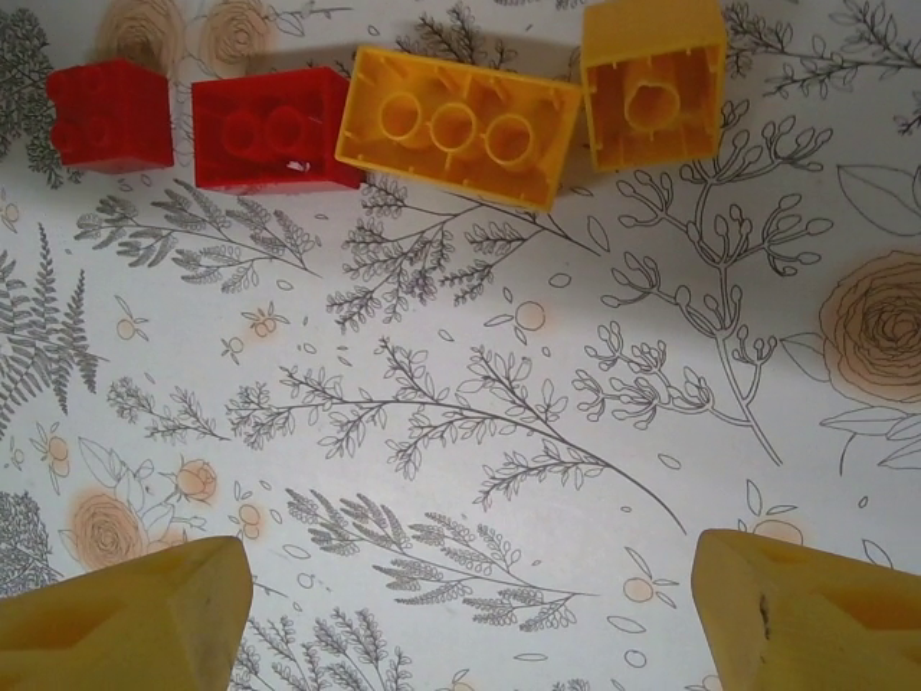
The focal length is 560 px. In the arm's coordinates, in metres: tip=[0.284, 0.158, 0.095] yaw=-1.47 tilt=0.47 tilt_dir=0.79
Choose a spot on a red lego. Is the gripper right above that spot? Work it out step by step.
Red lego: pixel (112, 128)
Where the gripper would land: (552, 439)
Error right in the picture ≈ -0.142 m
Error up in the picture ≈ 0.103 m
Picture right, in the arm's axes = (cos(yaw), sin(yaw)) = (cos(-1.47), sin(-1.47)) = (0.101, -0.995)
Picture up, in the arm's axes = (-sin(yaw), cos(yaw)) = (0.995, 0.101)
Move = error right × picture right + error up × picture up = -0.142 × (0.101, -0.995) + 0.103 × (0.995, 0.101) = (0.088, 0.152) m
New position = tip + move = (0.284, 0.158) + (0.088, 0.152) = (0.372, 0.310) m
Distance to move = √(0.088² + 0.152²) = 0.176 m
Lined up (within 0.02 m)? 0.176 ≥ 0.02, so no
